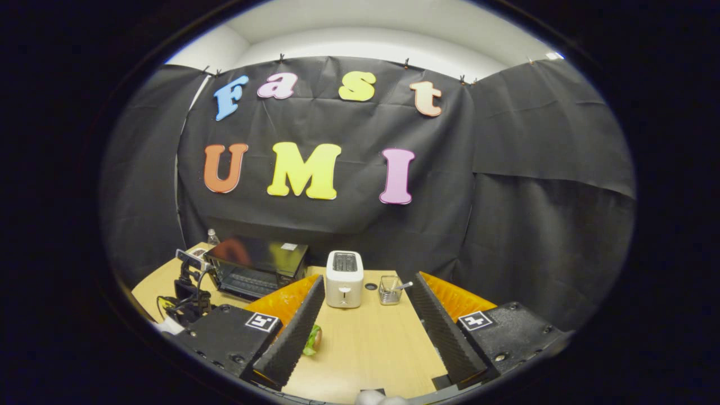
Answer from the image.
Which is at a greater distance from the camera, the surface at 417,247 or the surface at 259,279?
The surface at 417,247.
What's the distance between the surface at 404,196 and the surface at 239,229?
35.9 inches.
How far is the surface at 422,297 away from the surface at 271,88?
47.9 inches.
Compute the depth of the surface at 404,196 in camera coordinates.
35.0 inches.
Distance from the surface at 417,247 to the surface at 259,279?
30.8 inches.
Need depth of the surface at 239,229 from the camera.
32.5 inches.
